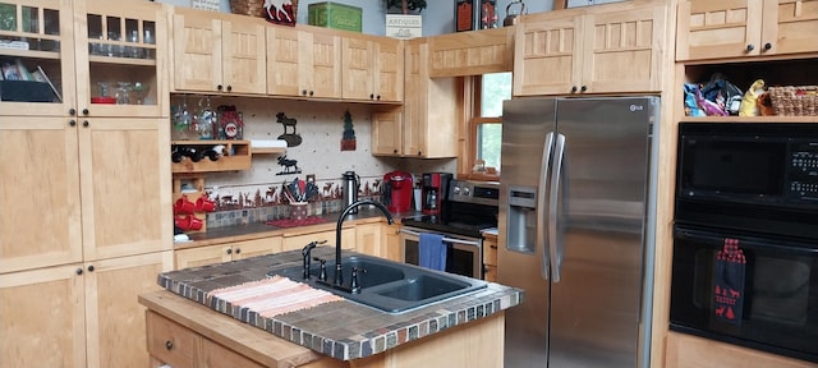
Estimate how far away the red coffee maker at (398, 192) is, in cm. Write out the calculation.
Endpoints: (398, 170), (398, 214)
Real span ~ 34.0 cm
Span in the image = 214 - 170 = 44 px
Focal length ~ 630 px
Distance = focal length * real span / span in the image = 630 * 34.0 / 44 = 486.8 cm
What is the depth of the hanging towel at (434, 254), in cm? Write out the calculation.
Endpoints: (432, 233), (432, 269)
Real span ~ 23.4 cm
Span in the image = 269 - 233 = 36 px
Distance = focal length * real span / span in the image = 630 * 23.4 / 36 = 409.5 cm
